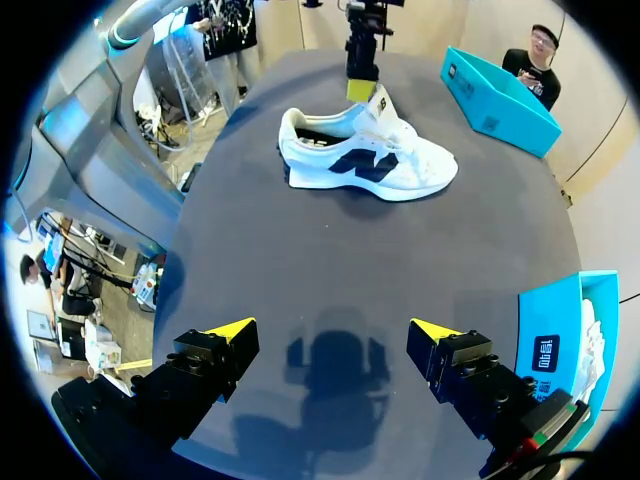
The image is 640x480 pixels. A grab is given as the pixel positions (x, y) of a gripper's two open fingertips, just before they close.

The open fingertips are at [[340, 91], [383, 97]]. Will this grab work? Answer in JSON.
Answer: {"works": true}

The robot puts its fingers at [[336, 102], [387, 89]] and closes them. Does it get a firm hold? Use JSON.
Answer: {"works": false, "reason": "slips"}

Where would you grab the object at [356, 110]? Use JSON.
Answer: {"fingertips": [[331, 94], [395, 98]]}

